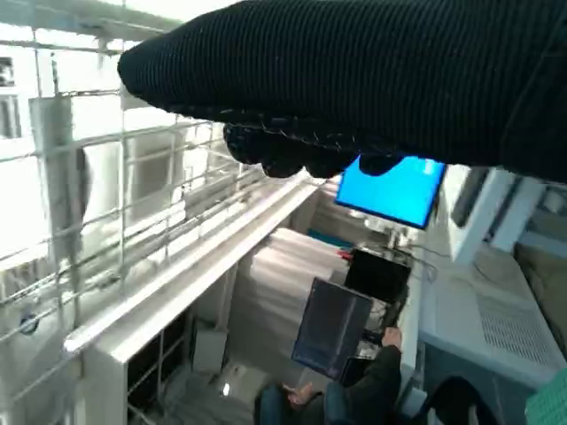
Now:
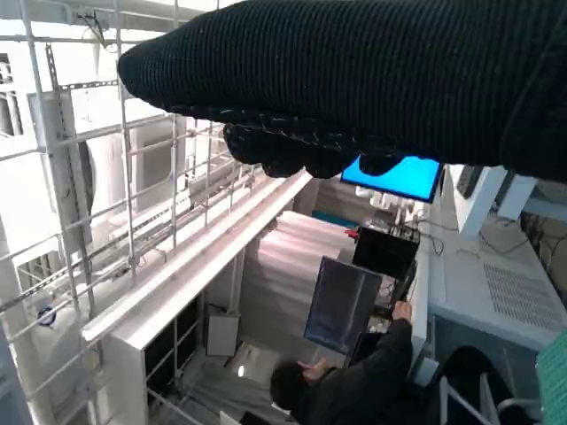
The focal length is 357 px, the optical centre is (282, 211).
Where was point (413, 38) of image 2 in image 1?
on the gripper
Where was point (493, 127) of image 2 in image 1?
on the gripper
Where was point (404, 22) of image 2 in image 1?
on the gripper
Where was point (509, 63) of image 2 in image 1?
on the gripper
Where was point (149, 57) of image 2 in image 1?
on the gripper
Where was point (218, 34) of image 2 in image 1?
on the gripper
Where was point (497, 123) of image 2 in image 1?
on the gripper
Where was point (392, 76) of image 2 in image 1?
on the gripper
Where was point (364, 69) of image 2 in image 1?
on the gripper
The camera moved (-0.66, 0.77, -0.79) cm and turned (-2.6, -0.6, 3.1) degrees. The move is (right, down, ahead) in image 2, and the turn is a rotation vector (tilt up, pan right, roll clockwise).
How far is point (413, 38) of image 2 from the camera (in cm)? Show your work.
In image 1: it moves with the camera, so can't triangulate
Depth ≈ 5.6 cm
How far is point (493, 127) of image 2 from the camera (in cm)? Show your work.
In image 1: it moves with the camera, so can't triangulate
Depth ≈ 5.4 cm
